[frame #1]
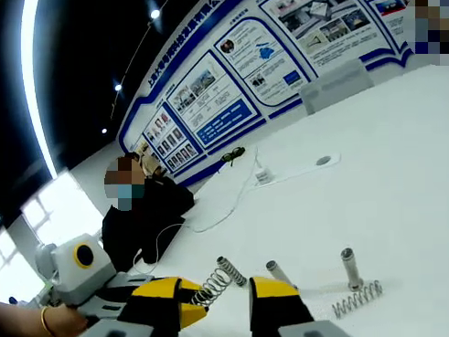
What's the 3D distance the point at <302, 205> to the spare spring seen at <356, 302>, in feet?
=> roughly 0.7 feet
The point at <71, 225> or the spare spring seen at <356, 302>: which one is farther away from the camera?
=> the point at <71, 225>
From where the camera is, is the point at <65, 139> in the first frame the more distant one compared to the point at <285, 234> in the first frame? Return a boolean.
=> true
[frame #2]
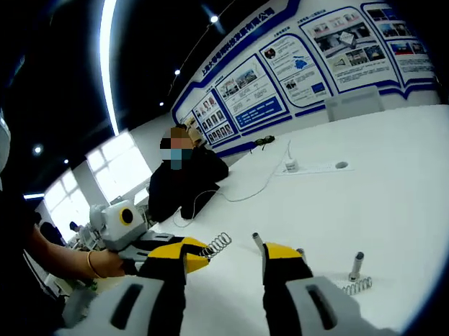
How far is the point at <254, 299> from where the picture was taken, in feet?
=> roughly 0.5 feet
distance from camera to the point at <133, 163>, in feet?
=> roughly 13.2 feet
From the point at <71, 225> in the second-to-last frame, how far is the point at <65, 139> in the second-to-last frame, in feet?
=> roughly 6.3 feet
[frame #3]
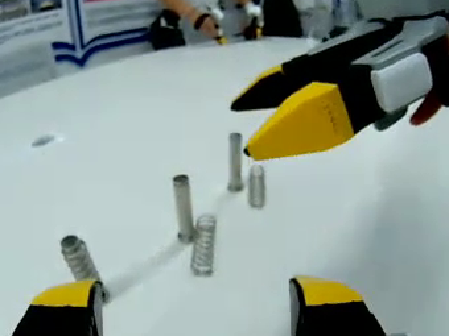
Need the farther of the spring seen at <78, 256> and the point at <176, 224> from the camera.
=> the point at <176, 224>
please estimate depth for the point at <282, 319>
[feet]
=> roughly 0.5 feet
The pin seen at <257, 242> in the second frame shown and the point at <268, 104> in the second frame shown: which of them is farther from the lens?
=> the point at <268, 104> in the second frame shown
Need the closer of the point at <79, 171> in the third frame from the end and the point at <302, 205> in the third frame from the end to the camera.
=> the point at <302, 205> in the third frame from the end
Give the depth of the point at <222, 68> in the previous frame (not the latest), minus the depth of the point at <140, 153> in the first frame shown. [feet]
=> -6.0 feet
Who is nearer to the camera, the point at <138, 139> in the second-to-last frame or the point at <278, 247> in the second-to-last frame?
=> the point at <278, 247> in the second-to-last frame
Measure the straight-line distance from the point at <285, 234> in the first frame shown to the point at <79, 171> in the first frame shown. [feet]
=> roughly 16.3 feet
